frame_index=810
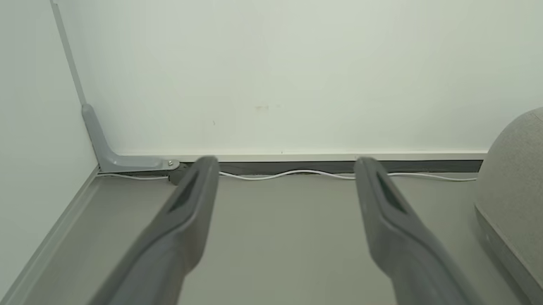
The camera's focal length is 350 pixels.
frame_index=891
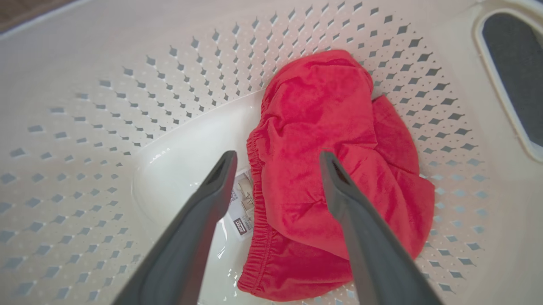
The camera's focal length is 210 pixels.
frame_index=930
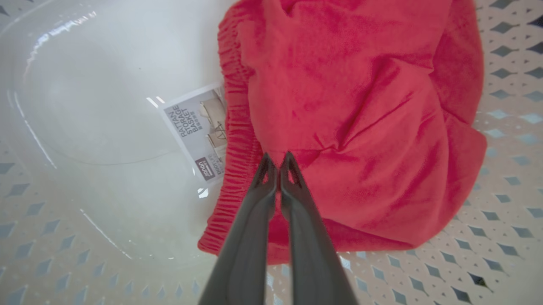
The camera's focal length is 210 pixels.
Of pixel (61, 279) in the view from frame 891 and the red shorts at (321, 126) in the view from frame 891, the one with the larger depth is the red shorts at (321, 126) in the view from frame 891.
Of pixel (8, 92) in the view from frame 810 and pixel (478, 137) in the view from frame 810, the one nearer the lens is pixel (8, 92) in the view from frame 810.
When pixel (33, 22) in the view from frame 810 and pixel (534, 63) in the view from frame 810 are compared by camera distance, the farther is pixel (534, 63) in the view from frame 810.
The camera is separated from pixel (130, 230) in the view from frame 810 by 781 mm.
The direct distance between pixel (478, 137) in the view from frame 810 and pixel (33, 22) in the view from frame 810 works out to 1056 mm.
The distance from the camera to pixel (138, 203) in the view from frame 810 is 860 mm.
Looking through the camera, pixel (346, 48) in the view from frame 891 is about 180 mm away.
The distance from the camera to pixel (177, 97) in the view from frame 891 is 164 mm.
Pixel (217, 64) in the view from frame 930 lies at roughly 124 mm from the camera.
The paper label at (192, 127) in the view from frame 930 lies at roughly 132 mm from the camera.
